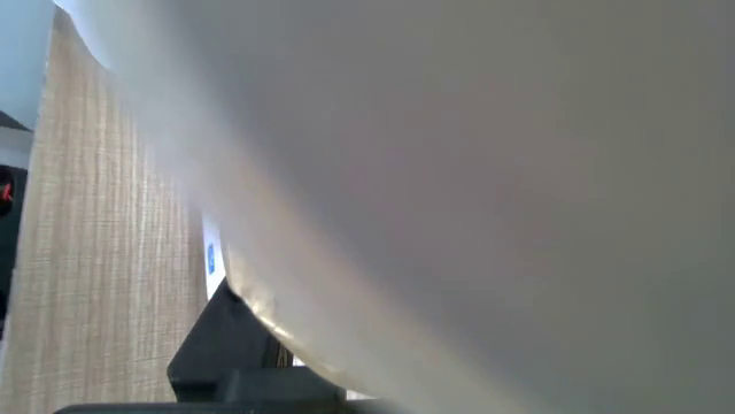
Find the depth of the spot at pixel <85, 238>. 21 centimeters.
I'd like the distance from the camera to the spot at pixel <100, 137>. 24 centimeters.
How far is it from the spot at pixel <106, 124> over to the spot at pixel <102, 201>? 5 centimeters.
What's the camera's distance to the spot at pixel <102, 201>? 22 centimeters.
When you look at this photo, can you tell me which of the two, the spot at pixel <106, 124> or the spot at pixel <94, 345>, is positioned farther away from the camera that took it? The spot at pixel <106, 124>.
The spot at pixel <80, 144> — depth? 23 centimeters.
